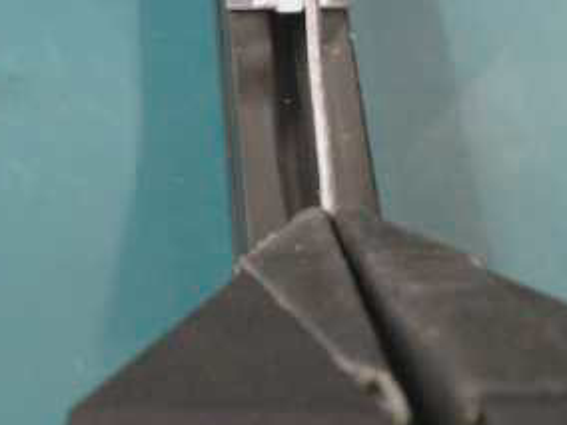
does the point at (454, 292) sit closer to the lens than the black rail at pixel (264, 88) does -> yes
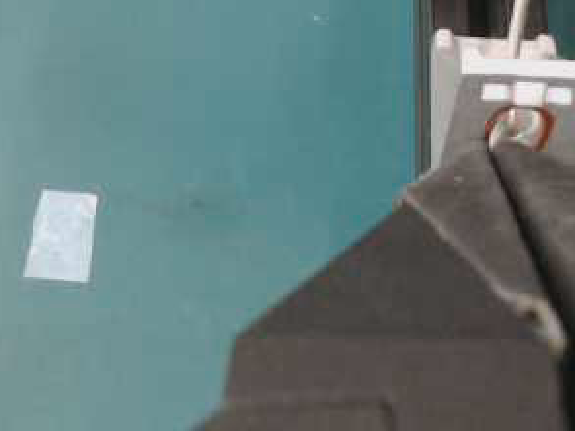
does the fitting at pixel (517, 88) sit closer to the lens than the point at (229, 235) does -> yes
